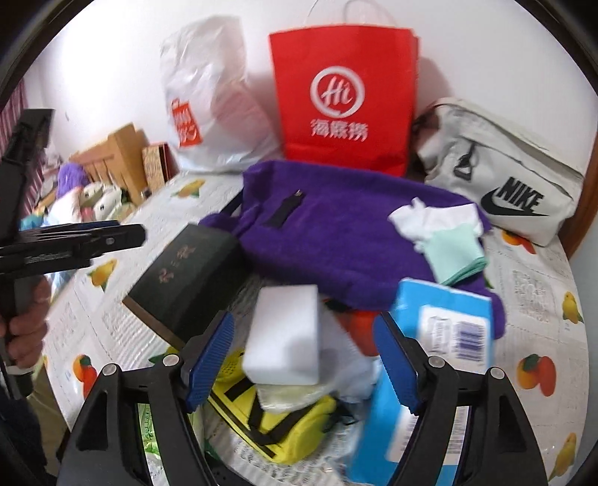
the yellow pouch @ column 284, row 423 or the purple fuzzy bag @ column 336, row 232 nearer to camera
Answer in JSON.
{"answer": "yellow pouch"}

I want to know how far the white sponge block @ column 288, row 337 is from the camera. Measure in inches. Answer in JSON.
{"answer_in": 5.9}

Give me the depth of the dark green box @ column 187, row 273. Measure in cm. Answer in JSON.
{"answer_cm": 18.9}

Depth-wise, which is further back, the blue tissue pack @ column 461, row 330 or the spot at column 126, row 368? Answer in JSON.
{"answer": "spot at column 126, row 368"}

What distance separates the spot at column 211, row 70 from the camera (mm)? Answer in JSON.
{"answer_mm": 265}

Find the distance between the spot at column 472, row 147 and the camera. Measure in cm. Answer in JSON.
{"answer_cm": 25.0}

